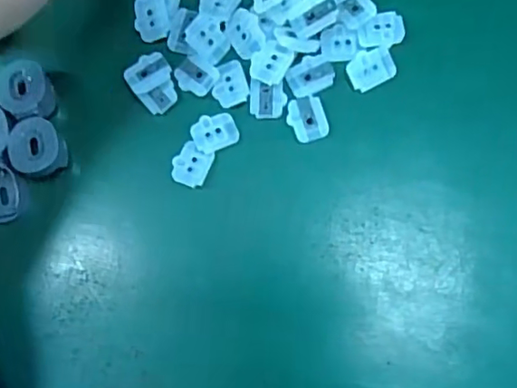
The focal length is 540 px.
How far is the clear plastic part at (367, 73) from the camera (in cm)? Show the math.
Edges: (348, 78), (392, 58)
True span ≈ 2.3 cm
Span in the image = √((392 − 348)² + (78 − 58)²) = 48 px
Depth = focal length × true span ÷ span in the image = 540 × 2.3 ÷ 48 = 25.9 cm
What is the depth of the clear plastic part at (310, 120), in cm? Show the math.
Edges: (299, 98), (314, 142)
True span ≈ 2.2 cm
Span in the image = √((314 − 299)² + (142 − 98)²) = 46 px
Depth = focal length × true span ÷ span in the image = 540 × 2.2 ÷ 46 = 25.8 cm
